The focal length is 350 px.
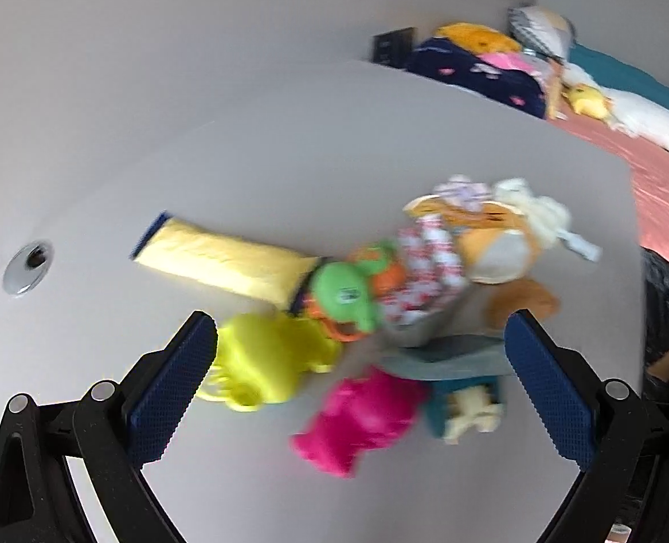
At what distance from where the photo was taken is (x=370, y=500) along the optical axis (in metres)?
0.152

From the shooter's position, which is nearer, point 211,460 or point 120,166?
point 211,460

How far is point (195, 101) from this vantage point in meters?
0.351

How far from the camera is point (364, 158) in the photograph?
0.338 metres

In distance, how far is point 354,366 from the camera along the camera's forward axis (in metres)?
0.202

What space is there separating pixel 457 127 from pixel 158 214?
349mm

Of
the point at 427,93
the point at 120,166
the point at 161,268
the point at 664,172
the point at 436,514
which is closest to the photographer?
the point at 436,514

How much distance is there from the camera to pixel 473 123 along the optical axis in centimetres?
40.1

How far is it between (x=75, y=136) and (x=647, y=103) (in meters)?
1.924

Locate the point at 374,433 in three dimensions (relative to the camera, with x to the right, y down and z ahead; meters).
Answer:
(0.017, 0.074, 0.149)

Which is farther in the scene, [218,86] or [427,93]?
[427,93]

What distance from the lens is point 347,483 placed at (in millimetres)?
159

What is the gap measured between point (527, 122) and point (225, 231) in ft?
1.396

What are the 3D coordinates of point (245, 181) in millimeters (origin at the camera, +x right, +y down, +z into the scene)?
(-82, -81, 310)

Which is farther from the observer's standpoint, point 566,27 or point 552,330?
point 566,27

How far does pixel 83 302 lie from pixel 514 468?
0.305 meters

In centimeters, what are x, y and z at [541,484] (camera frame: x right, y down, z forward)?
(11.2, 12.7, 14.9)

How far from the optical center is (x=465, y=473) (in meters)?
0.159

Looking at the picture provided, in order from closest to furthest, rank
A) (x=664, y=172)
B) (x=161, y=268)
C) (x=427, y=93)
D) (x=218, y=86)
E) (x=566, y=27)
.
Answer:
(x=161, y=268) → (x=218, y=86) → (x=427, y=93) → (x=664, y=172) → (x=566, y=27)

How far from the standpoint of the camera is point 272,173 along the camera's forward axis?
0.318 meters

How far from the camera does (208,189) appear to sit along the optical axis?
30.2cm

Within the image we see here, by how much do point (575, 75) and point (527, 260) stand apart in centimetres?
164.8

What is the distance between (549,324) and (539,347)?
163mm
